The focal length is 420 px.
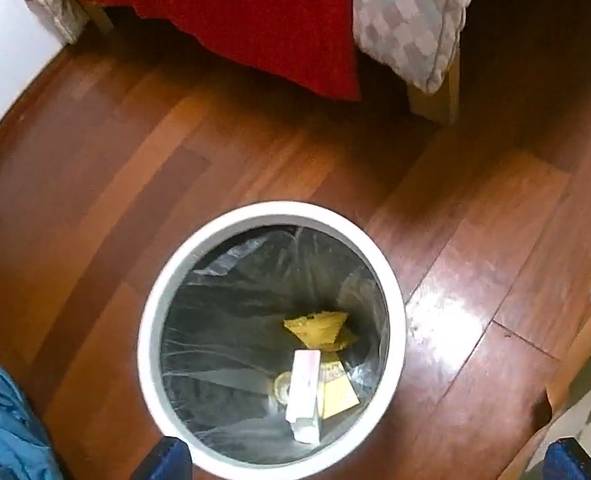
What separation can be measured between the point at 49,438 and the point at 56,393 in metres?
0.095

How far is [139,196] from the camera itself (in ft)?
2.886

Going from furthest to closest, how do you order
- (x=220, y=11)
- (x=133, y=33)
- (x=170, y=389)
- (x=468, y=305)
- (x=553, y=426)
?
1. (x=133, y=33)
2. (x=220, y=11)
3. (x=468, y=305)
4. (x=170, y=389)
5. (x=553, y=426)

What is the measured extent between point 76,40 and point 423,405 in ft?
5.635

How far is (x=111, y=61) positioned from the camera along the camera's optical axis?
1256mm

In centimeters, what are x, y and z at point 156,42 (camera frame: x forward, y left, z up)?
(120.4, 46.0, 64.3)

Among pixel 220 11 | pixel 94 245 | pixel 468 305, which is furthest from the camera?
pixel 94 245

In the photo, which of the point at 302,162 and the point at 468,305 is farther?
the point at 302,162

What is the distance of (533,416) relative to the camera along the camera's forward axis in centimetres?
46.7

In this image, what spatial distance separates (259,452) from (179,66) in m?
1.030

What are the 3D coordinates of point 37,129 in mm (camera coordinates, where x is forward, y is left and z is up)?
(1241, 902, 419)

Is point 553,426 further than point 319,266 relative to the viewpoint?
No

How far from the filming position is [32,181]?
109.8cm

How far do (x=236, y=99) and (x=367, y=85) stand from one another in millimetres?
292

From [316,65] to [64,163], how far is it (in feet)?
2.570

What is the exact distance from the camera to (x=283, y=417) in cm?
53.1

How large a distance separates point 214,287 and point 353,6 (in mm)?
423

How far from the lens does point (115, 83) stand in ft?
3.821

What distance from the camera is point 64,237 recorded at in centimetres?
91.9

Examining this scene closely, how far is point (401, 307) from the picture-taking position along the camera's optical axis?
0.321 m

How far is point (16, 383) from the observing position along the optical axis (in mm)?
785

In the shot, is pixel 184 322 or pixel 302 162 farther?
pixel 302 162

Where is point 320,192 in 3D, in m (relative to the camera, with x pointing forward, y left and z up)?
(0.732, -0.042, 0.082)
